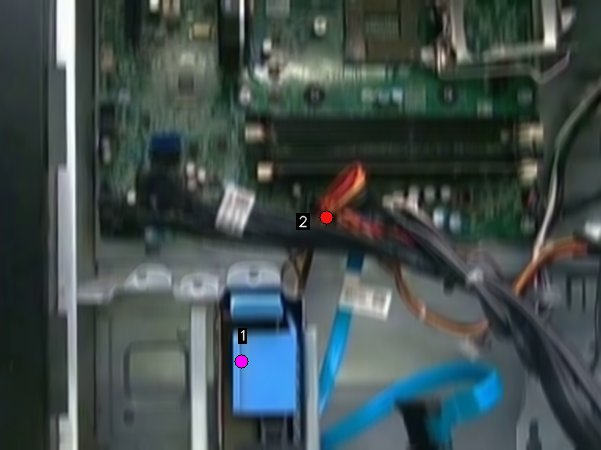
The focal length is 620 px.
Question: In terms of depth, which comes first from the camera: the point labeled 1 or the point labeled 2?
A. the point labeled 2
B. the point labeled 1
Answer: B

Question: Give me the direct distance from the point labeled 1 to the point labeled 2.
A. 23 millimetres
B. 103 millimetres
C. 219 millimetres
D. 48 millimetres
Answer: B

